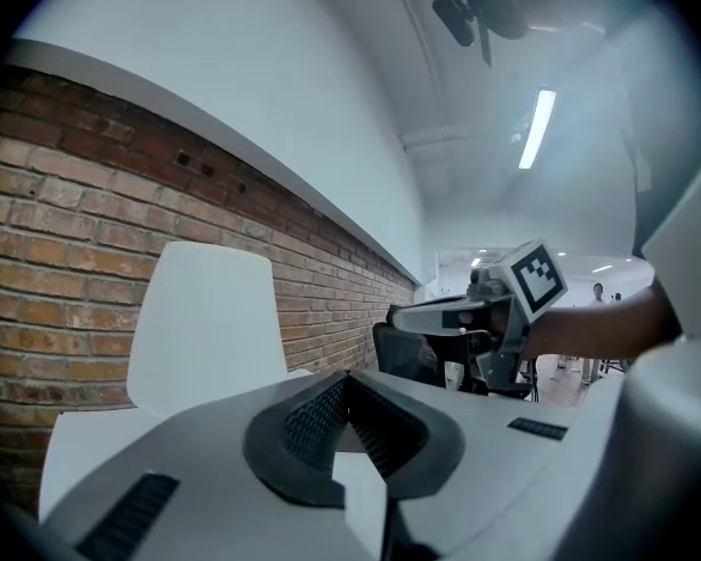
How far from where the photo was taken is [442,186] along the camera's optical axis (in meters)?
2.715

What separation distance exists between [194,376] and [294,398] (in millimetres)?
135

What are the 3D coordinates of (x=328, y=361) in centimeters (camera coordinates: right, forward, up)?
(-11.8, 90.9, -43.4)

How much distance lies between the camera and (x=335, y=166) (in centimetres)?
66.7

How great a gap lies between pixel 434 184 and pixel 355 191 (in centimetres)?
264.2

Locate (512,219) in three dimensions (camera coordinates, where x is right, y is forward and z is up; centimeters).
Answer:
(275.2, 238.7, 104.8)

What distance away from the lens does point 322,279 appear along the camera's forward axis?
0.852 m

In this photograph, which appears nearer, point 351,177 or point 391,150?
point 351,177

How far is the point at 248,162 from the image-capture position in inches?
17.00

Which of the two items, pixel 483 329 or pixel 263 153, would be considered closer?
pixel 483 329

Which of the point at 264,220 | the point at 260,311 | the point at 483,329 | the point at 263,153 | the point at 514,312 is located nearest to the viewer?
the point at 514,312

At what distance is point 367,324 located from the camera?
1.342 m

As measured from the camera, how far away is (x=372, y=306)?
141.0 cm

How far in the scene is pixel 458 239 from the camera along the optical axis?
2.792 meters

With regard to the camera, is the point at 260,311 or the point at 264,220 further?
the point at 264,220

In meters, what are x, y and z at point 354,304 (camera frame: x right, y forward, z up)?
(0.027, 1.151, -0.154)

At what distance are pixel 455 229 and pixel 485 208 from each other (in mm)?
676

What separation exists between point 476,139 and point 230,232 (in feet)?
7.719

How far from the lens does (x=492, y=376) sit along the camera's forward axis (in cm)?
14.7

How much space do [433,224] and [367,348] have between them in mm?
2628

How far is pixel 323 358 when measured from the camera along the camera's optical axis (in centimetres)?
87.5

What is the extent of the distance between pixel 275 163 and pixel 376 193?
2.435 feet

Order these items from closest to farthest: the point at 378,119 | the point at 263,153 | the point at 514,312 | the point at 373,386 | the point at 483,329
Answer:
1. the point at 373,386
2. the point at 514,312
3. the point at 483,329
4. the point at 263,153
5. the point at 378,119
